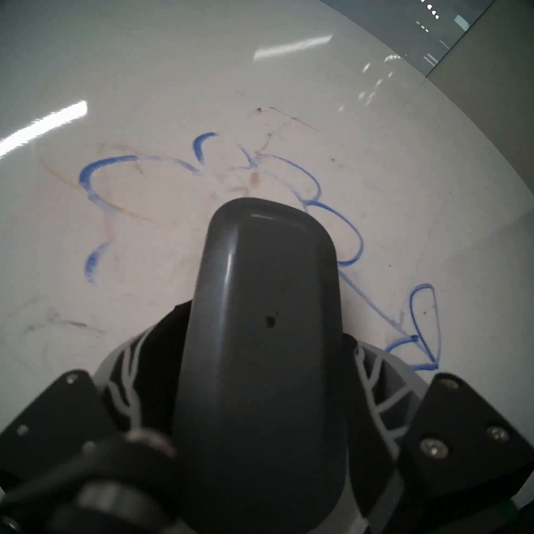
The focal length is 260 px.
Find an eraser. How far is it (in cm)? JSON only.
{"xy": [262, 316], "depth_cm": 8.9}
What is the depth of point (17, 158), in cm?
10.6
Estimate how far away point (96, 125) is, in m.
0.132
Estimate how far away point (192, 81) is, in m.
0.180
